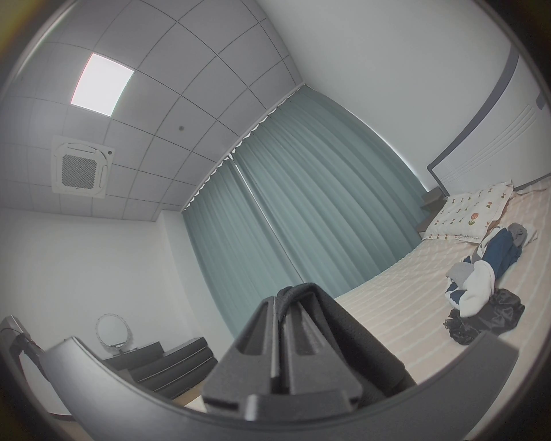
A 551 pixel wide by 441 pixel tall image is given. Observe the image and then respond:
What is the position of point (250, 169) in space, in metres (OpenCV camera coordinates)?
(-0.359, -0.760, 2.116)

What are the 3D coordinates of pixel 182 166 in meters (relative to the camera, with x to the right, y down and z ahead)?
(-1.485, -0.859, 2.064)

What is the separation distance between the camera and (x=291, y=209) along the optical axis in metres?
1.791

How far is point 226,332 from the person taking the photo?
207.3 centimetres

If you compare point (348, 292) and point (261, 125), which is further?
point (261, 125)

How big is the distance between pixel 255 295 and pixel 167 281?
1595 mm

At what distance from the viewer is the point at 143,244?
2166 mm

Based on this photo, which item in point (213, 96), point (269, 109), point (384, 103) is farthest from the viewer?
point (269, 109)

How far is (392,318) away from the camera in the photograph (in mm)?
475

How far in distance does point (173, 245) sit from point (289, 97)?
10.360ft

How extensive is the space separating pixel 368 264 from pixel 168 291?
9.627 ft

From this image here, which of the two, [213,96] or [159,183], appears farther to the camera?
[159,183]

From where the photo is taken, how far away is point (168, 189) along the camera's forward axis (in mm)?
2240

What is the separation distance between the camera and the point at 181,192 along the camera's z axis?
2503 millimetres

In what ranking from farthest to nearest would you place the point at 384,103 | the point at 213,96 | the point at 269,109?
the point at 269,109, the point at 213,96, the point at 384,103

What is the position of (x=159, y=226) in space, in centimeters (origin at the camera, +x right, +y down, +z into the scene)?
(-228.3, 11.1, 249.2)

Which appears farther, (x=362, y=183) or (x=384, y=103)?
(x=362, y=183)

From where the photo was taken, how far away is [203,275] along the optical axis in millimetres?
2450

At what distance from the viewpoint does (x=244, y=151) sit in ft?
7.237

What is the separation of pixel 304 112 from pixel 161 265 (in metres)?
3.396

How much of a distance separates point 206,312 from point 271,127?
10.142 feet

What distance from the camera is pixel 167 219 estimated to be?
8.238ft

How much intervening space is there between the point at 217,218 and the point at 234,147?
1.216 m
